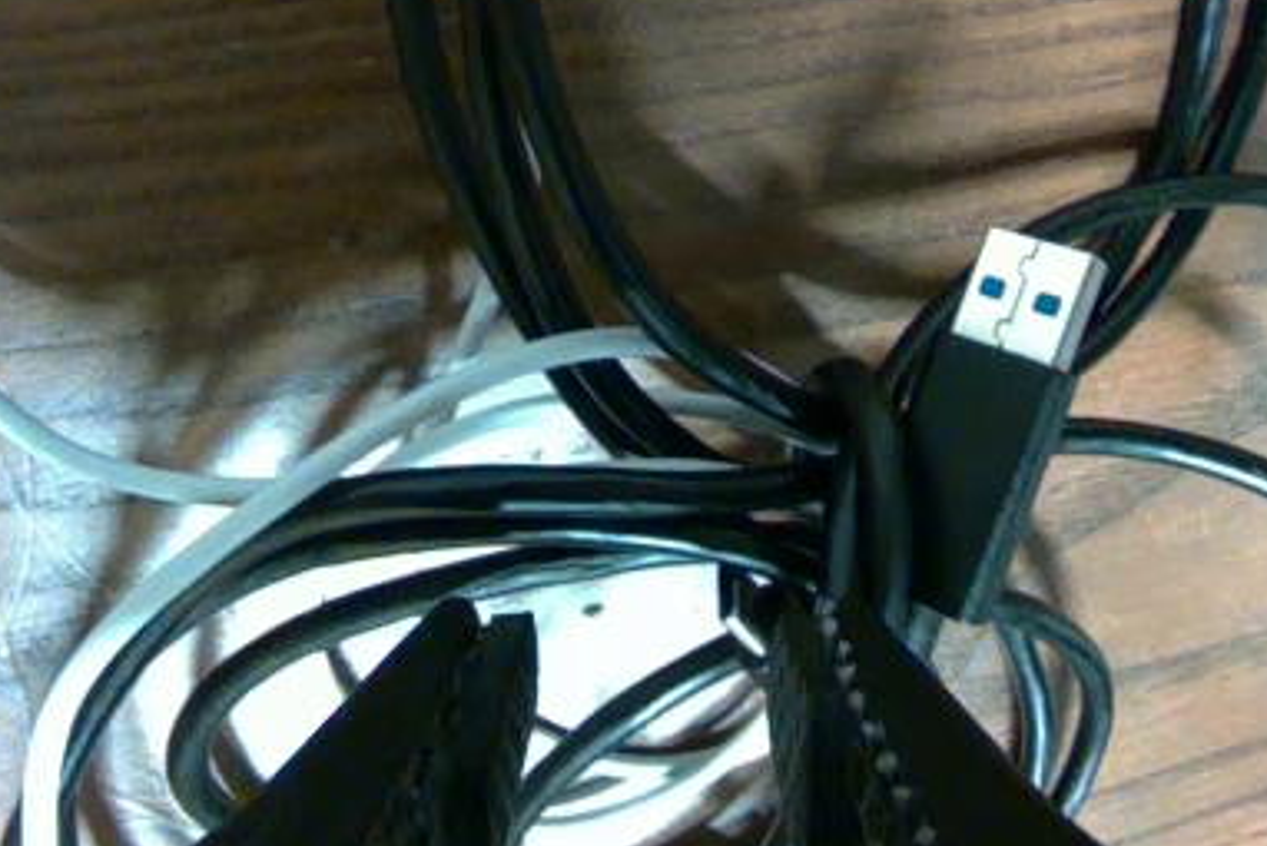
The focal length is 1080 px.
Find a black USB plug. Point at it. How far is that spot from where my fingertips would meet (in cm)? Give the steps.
Where the fingertips would meet: pixel (643, 665), depth ≈ 9.5 cm
Black USB plug: pixel (996, 383), depth ≈ 11.1 cm
Forward = object depth - fingertip depth = 11.1 - 9.5 = 1.6 cm
Right of the fingertips ≈ 3.6 cm
Down from the fingertips ≈ -2.3 cm
Straight-line distance = √(forward² + right² + down²) = √(1.6² + 3.6² + (-2.3)²) = 4.6 cm
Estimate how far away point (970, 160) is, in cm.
14.2
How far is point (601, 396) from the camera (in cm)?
12.5
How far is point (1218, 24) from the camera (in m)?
0.143
